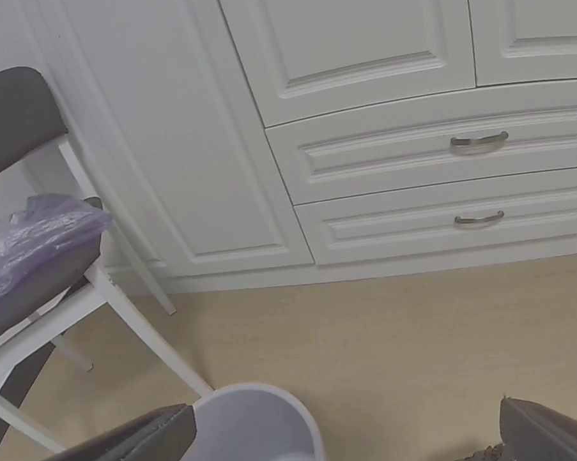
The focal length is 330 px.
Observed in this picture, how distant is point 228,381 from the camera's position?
0.737 meters

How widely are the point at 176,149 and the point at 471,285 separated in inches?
29.30

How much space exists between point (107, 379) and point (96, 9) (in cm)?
91.8

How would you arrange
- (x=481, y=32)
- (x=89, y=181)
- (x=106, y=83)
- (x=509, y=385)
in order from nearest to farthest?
(x=481, y=32), (x=509, y=385), (x=106, y=83), (x=89, y=181)

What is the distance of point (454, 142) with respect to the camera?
21.69 inches

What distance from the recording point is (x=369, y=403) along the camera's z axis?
0.573 metres

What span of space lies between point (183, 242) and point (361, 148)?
21.42 inches

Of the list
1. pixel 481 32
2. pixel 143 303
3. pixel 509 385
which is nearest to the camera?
pixel 481 32

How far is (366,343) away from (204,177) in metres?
0.514

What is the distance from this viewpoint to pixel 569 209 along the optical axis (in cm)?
56.5

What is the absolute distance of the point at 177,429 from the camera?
79 mm

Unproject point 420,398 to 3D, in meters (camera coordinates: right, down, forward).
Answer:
(0.239, 0.314, 0.542)

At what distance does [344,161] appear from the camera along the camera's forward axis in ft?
2.089

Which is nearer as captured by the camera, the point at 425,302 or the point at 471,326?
the point at 471,326

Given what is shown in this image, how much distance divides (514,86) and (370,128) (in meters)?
0.268

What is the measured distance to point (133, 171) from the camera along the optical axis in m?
0.778

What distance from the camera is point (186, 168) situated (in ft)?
2.429

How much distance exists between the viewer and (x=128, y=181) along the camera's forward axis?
0.799m

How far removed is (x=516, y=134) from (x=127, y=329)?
3.861ft

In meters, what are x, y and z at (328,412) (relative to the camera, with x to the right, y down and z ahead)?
(0.070, 0.353, 0.591)

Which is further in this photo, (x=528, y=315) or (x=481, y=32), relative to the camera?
(x=528, y=315)

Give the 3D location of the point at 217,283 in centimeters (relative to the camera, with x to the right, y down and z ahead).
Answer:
(-21.4, 15.7, 98.9)

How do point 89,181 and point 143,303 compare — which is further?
point 143,303
